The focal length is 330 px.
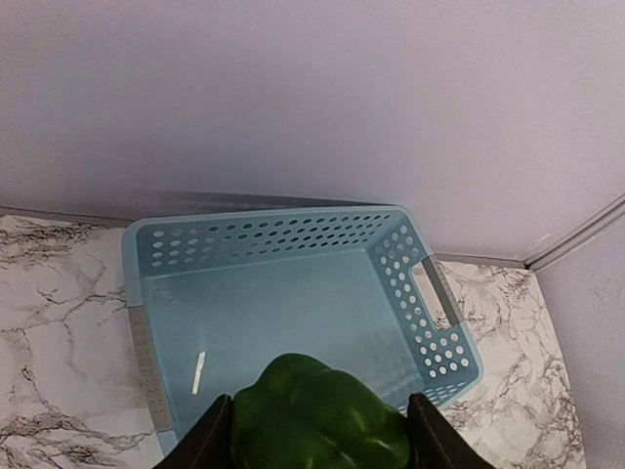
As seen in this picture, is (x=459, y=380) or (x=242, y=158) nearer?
(x=242, y=158)

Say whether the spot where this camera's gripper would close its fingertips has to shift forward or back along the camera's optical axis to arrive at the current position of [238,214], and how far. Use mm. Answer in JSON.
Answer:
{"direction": "forward", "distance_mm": 167}

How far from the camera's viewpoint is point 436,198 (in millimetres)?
378

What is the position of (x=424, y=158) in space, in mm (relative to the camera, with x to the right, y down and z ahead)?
(106, -82, 313)

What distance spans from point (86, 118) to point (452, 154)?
336 millimetres

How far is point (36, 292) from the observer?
21.6 cm

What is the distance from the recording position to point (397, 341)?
0.366 metres

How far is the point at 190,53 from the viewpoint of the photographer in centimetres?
18.0

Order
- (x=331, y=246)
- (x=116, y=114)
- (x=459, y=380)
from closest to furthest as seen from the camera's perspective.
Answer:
(x=116, y=114), (x=459, y=380), (x=331, y=246)

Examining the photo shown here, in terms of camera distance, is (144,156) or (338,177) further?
(338,177)

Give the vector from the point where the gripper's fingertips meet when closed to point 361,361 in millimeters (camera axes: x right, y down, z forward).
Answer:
(45, 74, 239)

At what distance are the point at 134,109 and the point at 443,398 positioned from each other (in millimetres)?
354

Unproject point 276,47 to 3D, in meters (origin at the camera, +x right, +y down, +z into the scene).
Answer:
(-0.028, -0.128, 0.192)

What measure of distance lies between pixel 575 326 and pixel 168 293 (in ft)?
2.539

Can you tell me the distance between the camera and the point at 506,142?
0.307 m

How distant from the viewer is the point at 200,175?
27.6cm

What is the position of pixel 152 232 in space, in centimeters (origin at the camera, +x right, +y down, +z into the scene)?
(-12.5, -0.7, 22.7)

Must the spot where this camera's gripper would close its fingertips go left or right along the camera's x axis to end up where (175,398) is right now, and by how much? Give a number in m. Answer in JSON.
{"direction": "left", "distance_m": 0.119}

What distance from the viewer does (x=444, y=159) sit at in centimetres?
31.8

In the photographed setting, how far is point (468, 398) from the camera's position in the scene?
0.375m

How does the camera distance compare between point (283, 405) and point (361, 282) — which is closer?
point (283, 405)

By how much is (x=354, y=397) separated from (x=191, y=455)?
43mm

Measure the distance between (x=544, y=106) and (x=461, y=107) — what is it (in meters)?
0.107

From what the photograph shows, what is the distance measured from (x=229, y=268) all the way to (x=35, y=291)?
193 mm

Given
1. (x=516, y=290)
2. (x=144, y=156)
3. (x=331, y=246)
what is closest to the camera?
(x=144, y=156)

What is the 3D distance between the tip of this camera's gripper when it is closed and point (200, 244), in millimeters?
208

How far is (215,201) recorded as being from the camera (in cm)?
31.0
